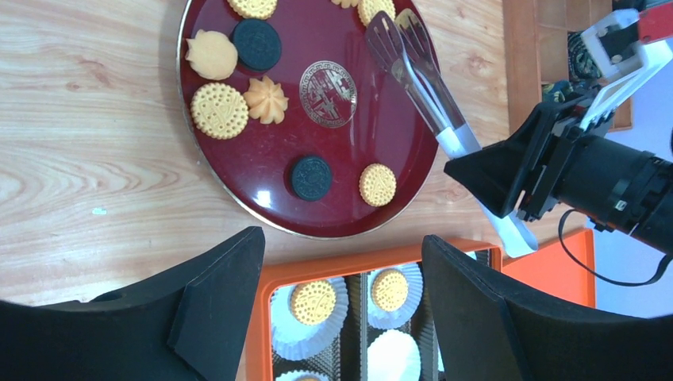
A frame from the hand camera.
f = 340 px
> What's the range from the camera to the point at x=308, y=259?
Around 36.2 cm
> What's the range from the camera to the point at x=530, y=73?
Around 50.6 cm
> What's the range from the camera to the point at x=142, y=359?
Around 6.2 cm
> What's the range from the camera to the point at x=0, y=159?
Around 23.3 cm
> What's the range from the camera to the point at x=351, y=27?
Around 37.4 cm
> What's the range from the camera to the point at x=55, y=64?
Around 24.6 cm
